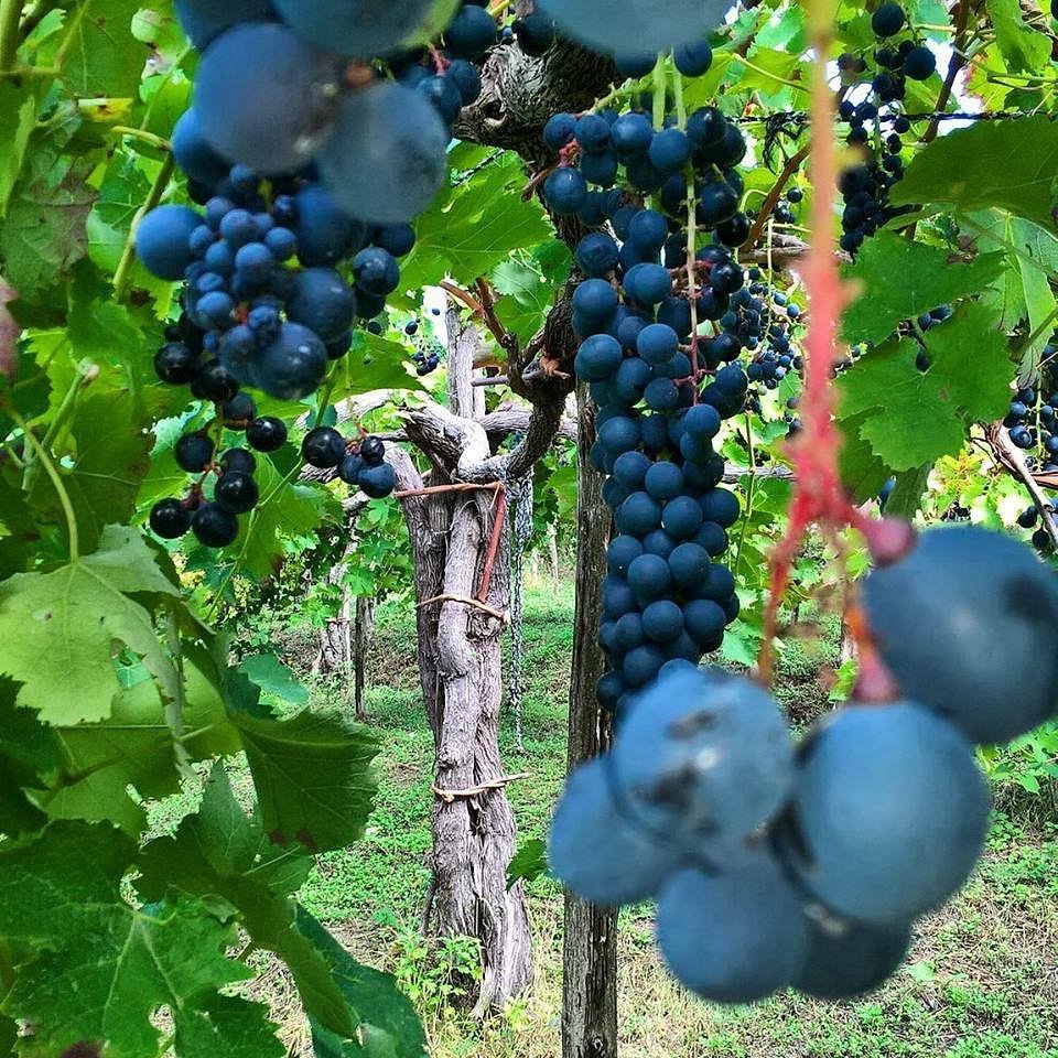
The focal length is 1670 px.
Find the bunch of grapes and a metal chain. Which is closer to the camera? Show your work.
Bunch of grapes: pixel (658, 373), depth ~ 65.8 cm
Metal chain: pixel (516, 583), depth ~ 299.3 cm
Compare the depths: 65.8 < 299.3
Answer: bunch of grapes
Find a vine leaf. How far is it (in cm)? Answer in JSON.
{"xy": [248, 887], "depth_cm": 71.2}
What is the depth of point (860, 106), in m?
0.964
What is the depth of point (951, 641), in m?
0.381
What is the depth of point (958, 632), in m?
0.380
